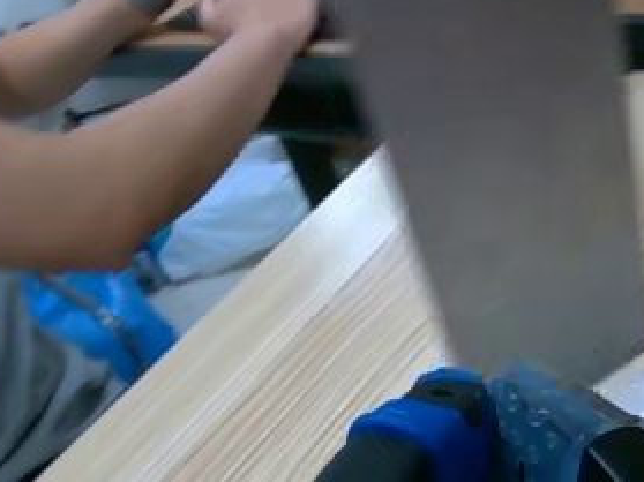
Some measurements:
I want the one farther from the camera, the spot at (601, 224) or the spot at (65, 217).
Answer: The spot at (65, 217).
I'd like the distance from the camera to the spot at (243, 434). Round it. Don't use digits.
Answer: Sixteen inches.
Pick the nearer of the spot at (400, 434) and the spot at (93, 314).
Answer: The spot at (400, 434).
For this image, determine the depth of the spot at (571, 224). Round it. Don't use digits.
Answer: Six inches.
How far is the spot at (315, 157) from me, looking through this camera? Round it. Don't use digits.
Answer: Fifty-eight inches.
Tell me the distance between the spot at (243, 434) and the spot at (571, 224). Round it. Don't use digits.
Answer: Eleven inches.
